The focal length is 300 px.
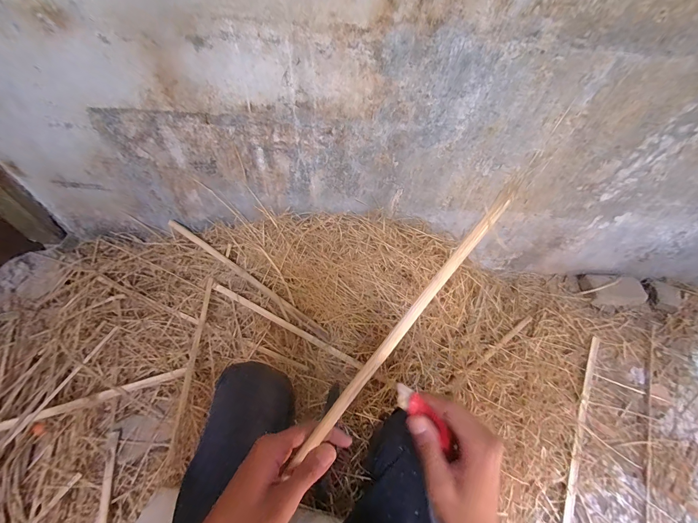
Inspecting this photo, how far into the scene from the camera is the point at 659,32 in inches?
22.69

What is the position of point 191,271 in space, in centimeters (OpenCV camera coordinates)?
(-52.5, 3.3, 99.5)

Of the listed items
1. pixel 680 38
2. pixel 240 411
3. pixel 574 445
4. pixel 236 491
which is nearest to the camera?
pixel 236 491

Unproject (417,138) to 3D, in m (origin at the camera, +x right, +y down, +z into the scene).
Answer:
(0.180, -0.322, 0.782)

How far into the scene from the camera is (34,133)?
0.825 m

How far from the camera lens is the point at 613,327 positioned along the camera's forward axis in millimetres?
1078

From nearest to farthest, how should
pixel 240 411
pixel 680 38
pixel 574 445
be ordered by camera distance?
pixel 240 411 → pixel 680 38 → pixel 574 445

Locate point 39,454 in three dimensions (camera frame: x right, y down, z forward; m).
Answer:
(-0.772, 0.482, 0.747)

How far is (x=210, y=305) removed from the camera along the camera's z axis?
969 millimetres

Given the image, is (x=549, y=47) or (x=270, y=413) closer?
(x=270, y=413)

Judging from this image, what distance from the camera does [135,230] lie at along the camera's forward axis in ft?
3.620

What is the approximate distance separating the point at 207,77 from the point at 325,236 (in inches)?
20.28

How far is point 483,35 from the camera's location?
0.595m

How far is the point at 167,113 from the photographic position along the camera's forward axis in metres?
0.768

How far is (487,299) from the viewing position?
1.008 metres

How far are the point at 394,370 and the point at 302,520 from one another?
0.393 m

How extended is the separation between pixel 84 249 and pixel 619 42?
1630 millimetres

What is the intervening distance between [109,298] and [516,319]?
1.339 meters

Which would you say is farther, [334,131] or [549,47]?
[334,131]

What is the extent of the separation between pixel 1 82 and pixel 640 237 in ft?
6.213

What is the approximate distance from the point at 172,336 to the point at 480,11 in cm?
110.0

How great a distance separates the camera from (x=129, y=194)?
3.266 ft

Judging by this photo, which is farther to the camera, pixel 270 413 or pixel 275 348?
pixel 275 348
